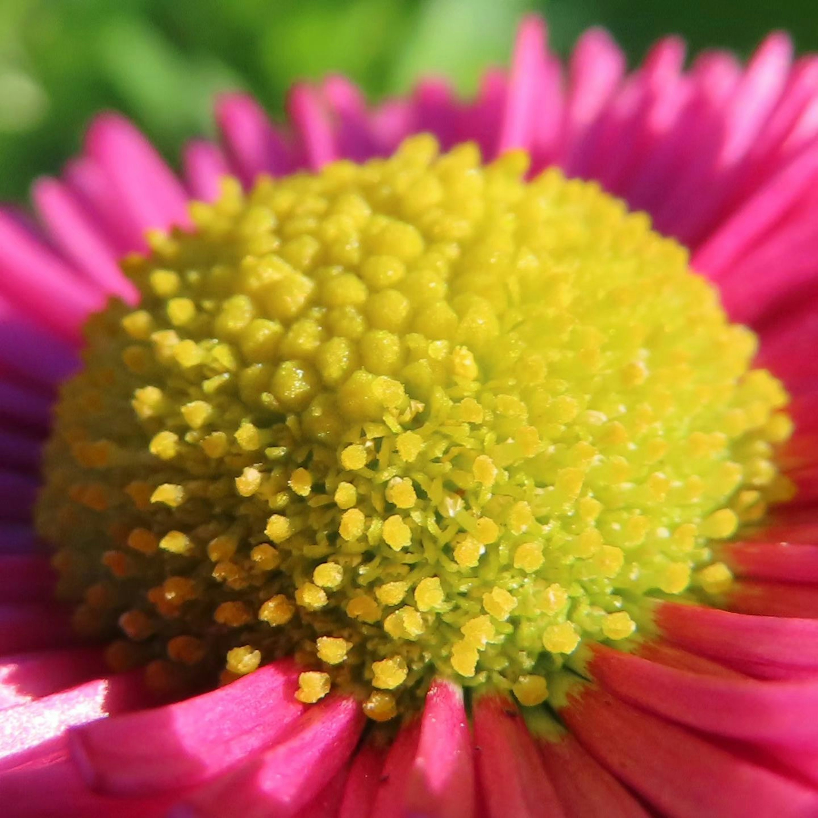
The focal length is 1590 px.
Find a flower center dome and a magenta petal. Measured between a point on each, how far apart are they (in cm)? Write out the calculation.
Flower center dome: at (403, 434), depth ≈ 2.8 cm
Magenta petal: at (189, 735), depth ≈ 2.5 cm
Difference in the image plane ≈ 0.6 cm
Depth difference = 2.8 − 2.5 = 0.3 cm
Total distance = √(difference in the image plane² + depth difference²) = √(0.6² + 0.3²) = 0.7 cm
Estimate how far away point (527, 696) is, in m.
0.027
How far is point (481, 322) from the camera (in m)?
0.029
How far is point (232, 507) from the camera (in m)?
0.028
